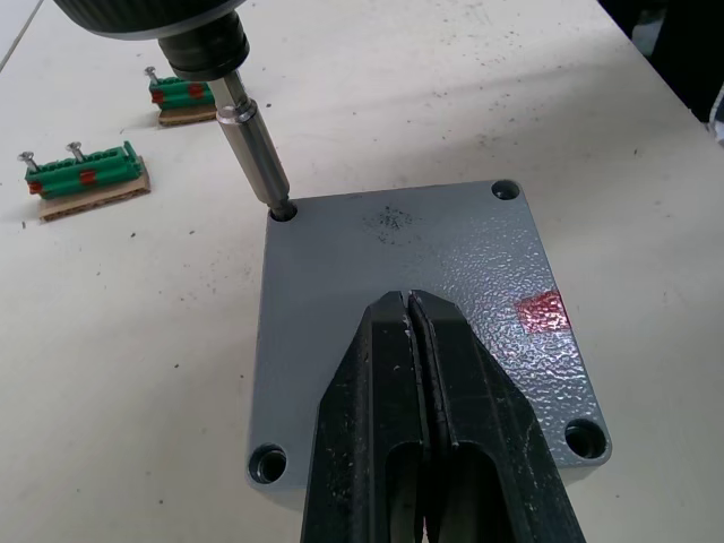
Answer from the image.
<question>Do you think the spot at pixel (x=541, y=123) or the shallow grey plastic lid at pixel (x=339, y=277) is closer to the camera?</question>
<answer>The shallow grey plastic lid at pixel (x=339, y=277) is closer.</answer>
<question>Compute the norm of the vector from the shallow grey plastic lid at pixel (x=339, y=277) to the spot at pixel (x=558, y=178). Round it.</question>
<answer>About 14cm, straight-line.</answer>
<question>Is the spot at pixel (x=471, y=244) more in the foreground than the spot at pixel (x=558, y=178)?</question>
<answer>Yes</answer>
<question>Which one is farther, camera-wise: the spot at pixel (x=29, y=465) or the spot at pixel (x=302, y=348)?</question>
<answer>The spot at pixel (x=29, y=465) is further away.</answer>
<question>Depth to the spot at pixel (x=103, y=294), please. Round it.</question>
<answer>Around 18cm.</answer>
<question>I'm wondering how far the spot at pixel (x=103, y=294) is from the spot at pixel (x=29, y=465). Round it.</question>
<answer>About 7cm apart.</answer>
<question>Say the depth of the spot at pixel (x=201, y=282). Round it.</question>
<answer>Estimated at 18cm.</answer>
